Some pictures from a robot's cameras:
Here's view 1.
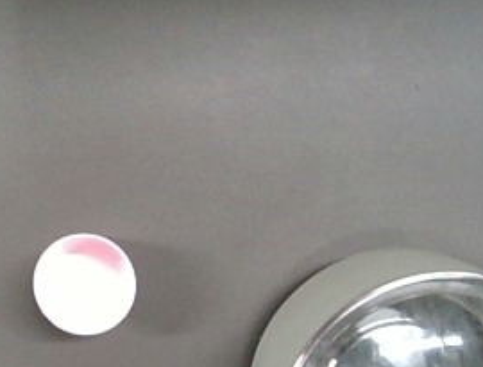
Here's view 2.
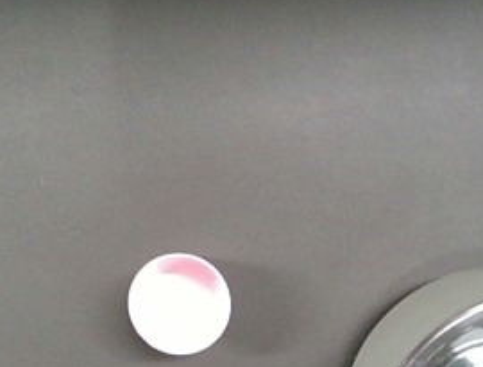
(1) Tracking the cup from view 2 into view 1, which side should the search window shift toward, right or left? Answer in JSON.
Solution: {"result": "left"}
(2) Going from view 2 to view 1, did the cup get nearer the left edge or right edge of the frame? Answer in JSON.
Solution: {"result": "left edge"}
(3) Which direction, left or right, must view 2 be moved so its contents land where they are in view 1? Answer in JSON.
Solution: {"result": "left"}
